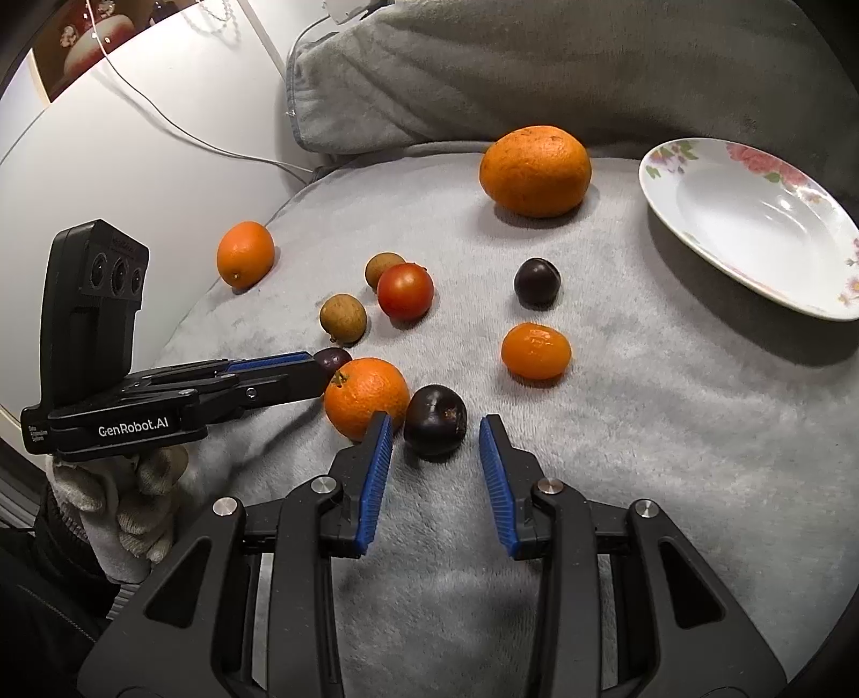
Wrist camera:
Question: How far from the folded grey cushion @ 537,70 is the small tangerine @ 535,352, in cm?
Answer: Roughly 23.7cm.

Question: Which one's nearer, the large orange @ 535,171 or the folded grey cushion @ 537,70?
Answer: The large orange.

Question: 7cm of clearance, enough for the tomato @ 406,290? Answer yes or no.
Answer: Yes.

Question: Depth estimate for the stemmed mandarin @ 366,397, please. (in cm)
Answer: Roughly 12.7cm.

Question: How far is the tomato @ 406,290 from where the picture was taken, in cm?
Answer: Roughly 17.0cm.

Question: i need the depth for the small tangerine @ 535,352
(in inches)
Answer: Roughly 5.0in.

